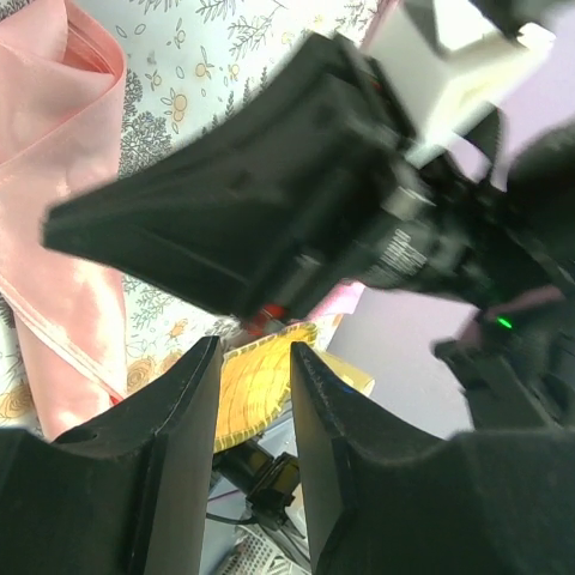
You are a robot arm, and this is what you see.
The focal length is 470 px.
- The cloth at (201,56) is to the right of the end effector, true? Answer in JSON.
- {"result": false}
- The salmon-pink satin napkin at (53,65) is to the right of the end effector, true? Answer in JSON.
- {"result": false}
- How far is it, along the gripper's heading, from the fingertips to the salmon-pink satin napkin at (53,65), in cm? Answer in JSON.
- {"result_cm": 10.6}
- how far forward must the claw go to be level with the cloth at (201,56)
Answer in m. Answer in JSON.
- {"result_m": 0.211}
